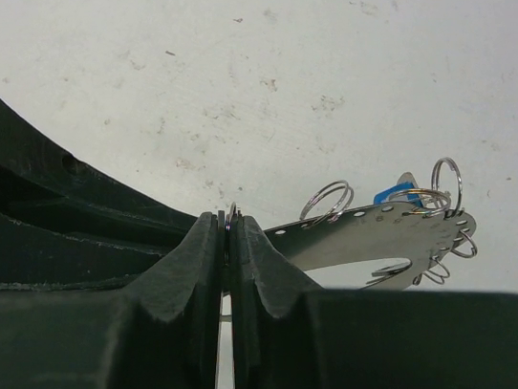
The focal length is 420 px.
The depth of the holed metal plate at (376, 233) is 17 cm.
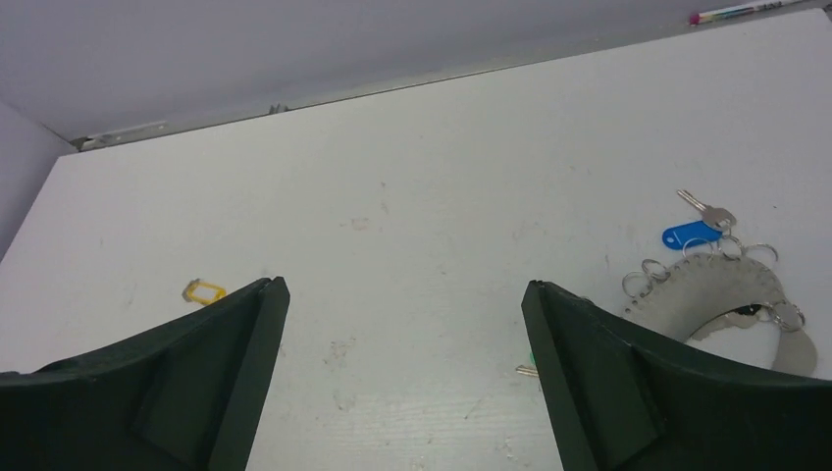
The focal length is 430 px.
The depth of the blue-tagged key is 37 cm.
